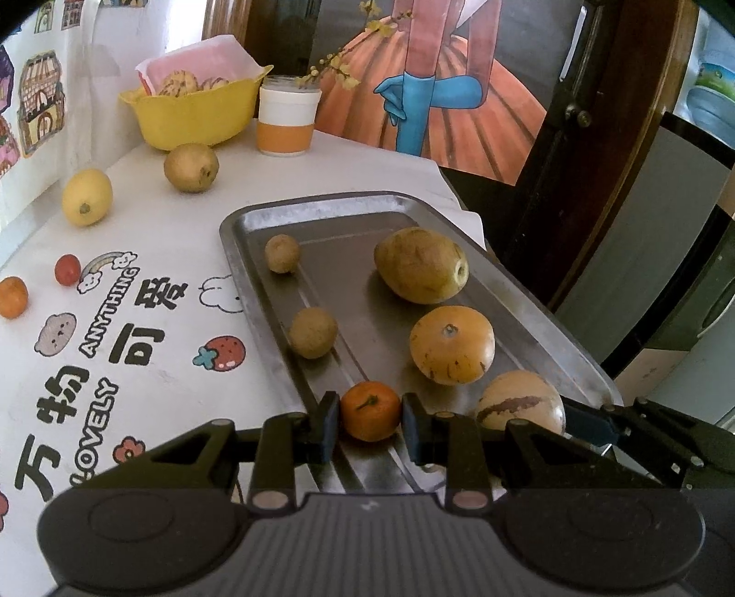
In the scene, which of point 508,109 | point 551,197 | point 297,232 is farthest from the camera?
point 551,197

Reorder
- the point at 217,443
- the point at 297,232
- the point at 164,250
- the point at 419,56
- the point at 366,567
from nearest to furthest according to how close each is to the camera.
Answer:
the point at 366,567
the point at 217,443
the point at 164,250
the point at 297,232
the point at 419,56

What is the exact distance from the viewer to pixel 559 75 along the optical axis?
0.59 m

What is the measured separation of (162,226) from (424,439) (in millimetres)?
278

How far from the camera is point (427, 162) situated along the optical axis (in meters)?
0.51

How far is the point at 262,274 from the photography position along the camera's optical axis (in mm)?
235

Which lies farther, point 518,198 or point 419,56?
point 518,198

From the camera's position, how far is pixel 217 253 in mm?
243

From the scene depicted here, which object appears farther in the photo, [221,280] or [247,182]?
[247,182]

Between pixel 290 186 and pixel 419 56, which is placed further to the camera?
pixel 419 56

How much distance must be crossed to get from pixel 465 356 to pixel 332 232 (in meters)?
0.17

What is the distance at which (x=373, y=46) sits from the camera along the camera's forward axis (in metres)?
0.56

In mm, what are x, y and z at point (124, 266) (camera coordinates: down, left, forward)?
(-40, 188, 209)

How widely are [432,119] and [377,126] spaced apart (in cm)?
13.0

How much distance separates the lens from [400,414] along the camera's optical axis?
0.481 feet

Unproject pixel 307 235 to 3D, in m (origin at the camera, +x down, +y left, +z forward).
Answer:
(-0.071, 0.053, 0.280)

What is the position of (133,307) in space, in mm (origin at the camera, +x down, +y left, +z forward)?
(-7, 157, 186)

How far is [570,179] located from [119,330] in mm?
996

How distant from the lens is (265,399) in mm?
167

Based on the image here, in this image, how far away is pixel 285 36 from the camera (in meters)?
0.53

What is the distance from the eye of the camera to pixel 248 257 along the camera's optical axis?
24.1 cm

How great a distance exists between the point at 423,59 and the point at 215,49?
1.541 feet

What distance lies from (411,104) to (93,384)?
31.09 inches
